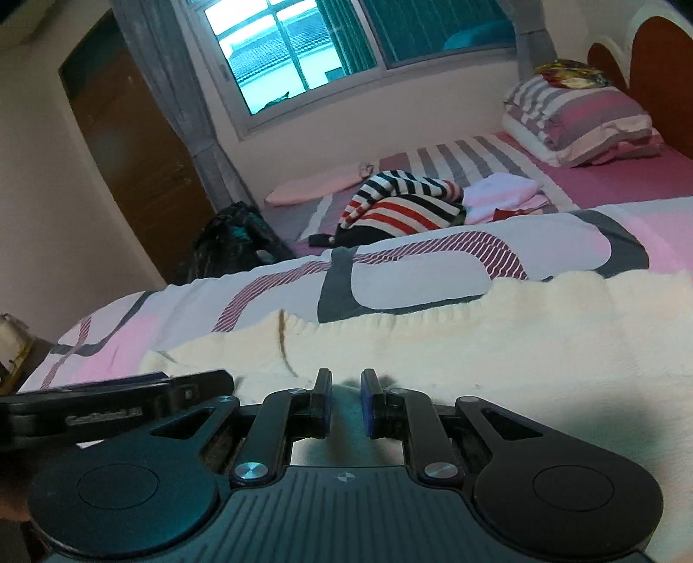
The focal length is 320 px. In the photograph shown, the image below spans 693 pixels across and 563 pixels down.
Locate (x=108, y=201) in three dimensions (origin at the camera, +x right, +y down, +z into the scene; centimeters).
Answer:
(-178.9, -75.4, 191.6)

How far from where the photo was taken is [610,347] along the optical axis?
0.117 meters

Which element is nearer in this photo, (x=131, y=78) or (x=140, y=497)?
(x=140, y=497)

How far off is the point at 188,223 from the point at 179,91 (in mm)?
900

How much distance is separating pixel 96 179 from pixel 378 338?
104.80 inches

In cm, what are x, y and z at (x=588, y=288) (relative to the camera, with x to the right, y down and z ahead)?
(14.3, -0.7, 14.7)

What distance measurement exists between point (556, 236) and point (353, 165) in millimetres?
1468

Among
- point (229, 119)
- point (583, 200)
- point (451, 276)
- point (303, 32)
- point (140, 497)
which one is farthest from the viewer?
point (229, 119)

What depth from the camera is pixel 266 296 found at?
27.9 cm

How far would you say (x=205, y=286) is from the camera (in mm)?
350

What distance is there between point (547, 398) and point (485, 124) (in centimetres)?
170.0

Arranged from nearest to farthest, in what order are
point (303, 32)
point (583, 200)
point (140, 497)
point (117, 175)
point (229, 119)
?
point (140, 497) < point (583, 200) < point (303, 32) < point (229, 119) < point (117, 175)

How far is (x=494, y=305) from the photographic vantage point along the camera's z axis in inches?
6.70

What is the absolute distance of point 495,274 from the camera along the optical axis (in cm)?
19.6

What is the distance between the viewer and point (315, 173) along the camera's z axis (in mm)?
1693

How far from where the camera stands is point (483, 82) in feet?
4.074

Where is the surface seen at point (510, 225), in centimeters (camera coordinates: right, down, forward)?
(13.7, -6.1, 23.3)

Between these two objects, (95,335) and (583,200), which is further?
(583,200)

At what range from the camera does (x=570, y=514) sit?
0.118ft

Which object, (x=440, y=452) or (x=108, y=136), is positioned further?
(x=108, y=136)

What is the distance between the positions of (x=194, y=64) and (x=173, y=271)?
59.52 inches

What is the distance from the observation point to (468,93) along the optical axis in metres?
1.297

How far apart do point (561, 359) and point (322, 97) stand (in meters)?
1.750
